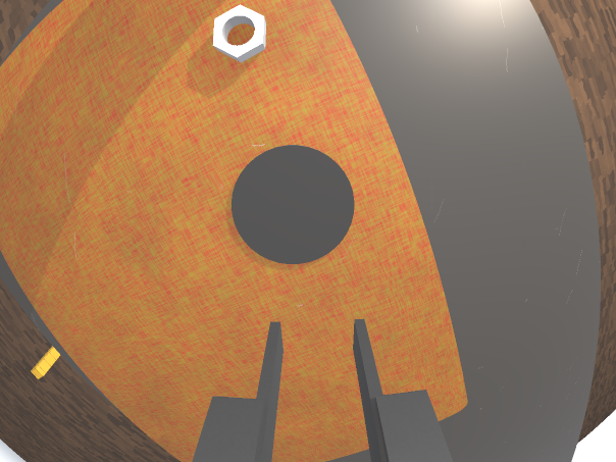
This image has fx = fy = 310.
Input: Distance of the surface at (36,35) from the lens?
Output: 0.153 m
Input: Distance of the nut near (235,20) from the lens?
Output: 0.164 m
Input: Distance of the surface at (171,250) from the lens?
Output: 0.224 m
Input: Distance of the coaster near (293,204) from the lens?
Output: 0.212 m
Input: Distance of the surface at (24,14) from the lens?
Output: 0.619 m
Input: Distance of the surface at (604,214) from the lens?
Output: 1.030 m
